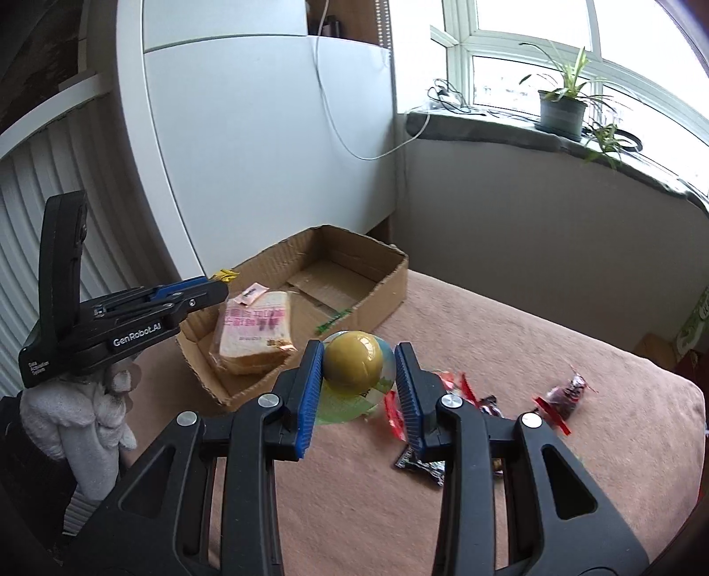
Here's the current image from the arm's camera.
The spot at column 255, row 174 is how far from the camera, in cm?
Somewhere near 41.4cm.
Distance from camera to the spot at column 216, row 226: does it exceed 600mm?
nope
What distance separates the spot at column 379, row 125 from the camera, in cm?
The spot at column 379, row 125 sits about 64.2cm away.
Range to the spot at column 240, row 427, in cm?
Approximately 6.2cm.
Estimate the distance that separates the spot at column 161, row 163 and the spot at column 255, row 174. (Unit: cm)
17.2cm or so.
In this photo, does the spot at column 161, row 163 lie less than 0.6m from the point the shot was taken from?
yep
